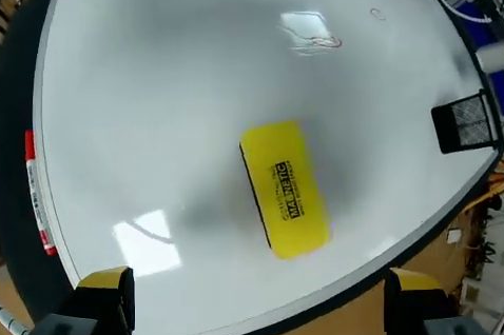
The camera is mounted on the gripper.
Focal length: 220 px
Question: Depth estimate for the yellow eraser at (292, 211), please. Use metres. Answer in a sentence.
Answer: From the viewpoint of this photo, the yellow eraser at (292, 211) is 0.175 m away.

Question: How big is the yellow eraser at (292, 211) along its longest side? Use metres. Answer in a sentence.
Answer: Along its longest axis, the yellow eraser at (292, 211) measures 0.110 m.

